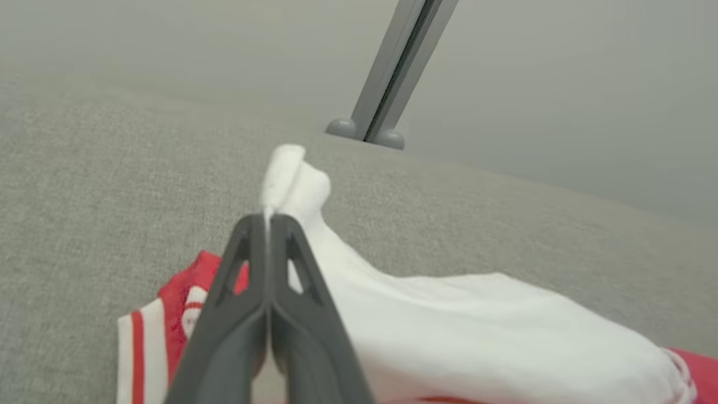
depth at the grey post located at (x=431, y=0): 611 millimeters.
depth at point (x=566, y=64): 668 millimeters.
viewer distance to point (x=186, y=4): 557 millimeters.
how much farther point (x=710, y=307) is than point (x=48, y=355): 175 millimeters.
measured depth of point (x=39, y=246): 178 millimeters.
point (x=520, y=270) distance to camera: 281 millimeters.
